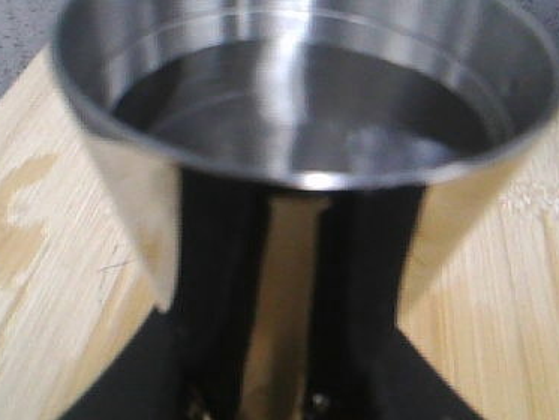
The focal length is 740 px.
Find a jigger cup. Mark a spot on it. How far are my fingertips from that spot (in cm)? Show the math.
Where the fingertips would meet: at (266, 324), depth ≈ 11.6 cm
Jigger cup: at (306, 113), depth ≈ 9.2 cm
Ahead = object depth - fingertip depth = 9.2 - 11.6 = -2.4 cm
Right of the fingertips ≈ 0.5 cm
Down from the fingertips ≈ -3.3 cm
Total distance = √(ahead² + right² + down²) = √((-2.4)² + 0.5² + (-3.3)²) = 4.1 cm
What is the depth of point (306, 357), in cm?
7.1
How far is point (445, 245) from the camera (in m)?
0.066
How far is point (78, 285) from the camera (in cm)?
19.9
